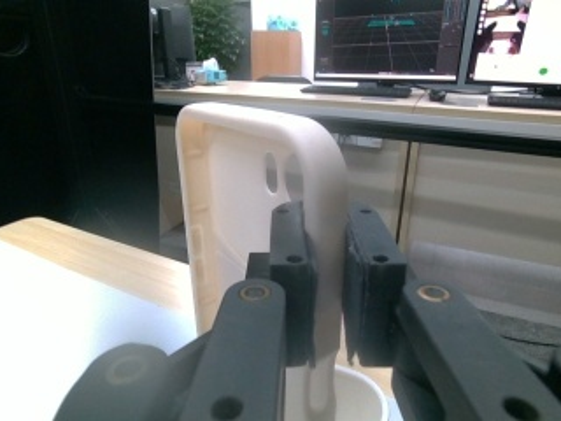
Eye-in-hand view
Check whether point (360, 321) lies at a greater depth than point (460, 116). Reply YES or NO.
NO
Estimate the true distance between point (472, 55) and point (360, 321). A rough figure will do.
1.6 m
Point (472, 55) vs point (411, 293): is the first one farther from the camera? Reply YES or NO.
YES
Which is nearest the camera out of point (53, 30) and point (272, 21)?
point (53, 30)
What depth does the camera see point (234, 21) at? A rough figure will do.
4.3 m
